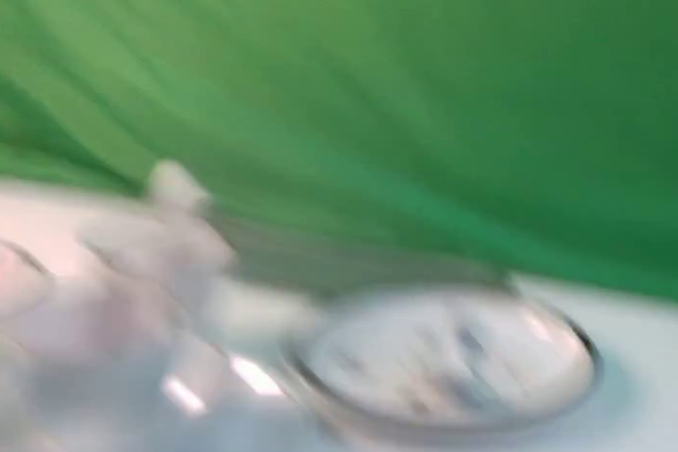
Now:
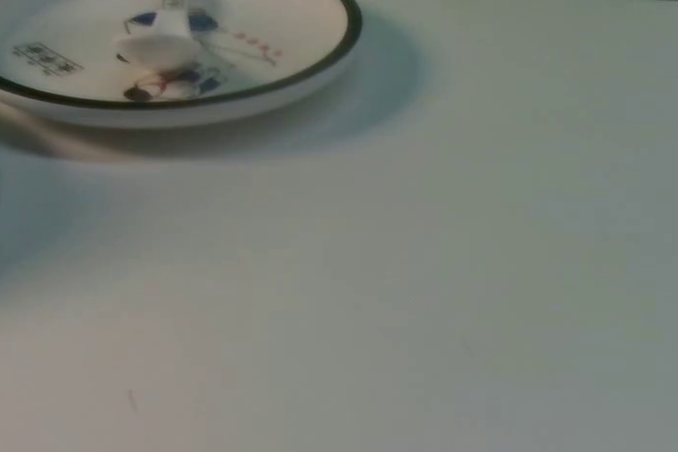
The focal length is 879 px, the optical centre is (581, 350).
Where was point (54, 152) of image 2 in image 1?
[353, 450]
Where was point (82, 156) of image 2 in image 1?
out of view
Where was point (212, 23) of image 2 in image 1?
[482, 351]
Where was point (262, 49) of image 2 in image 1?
[518, 377]
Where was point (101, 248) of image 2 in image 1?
out of view
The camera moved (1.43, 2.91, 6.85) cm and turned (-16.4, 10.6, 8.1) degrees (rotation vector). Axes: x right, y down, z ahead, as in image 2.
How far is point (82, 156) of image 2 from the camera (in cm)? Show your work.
Same point in image 1: out of view, so can't triangulate
Depth by eye: about 37.7 cm
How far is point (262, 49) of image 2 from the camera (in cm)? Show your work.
Same point in image 1: (518, 377)
Lens distortion: small
Corrected for the turn = (518, 377) rotated by (16.4, -10.6, -8.1) degrees = (331, 139)
Shift in y = 139 - 49 = 90 px
Pixels from centre = 139 - 350 = -211 px
Depth = (focal length * move down - pixels from centre * move ahead) / shift = (879 * 2.91 - (-211) * 6.85) / 90 = (2557.89 - (-1445.35)) / 90 = 4003.24 / 90 = 44.5 cm
